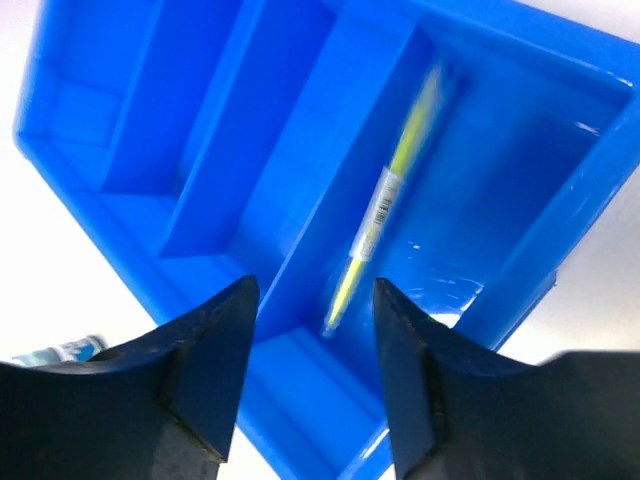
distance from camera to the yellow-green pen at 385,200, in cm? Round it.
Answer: 21cm.
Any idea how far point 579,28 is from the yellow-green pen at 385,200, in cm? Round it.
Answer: 12cm.
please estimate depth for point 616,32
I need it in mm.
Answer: 166mm.
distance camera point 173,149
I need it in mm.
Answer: 299mm.
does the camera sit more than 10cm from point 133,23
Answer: Yes.
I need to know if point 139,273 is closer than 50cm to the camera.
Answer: Yes.
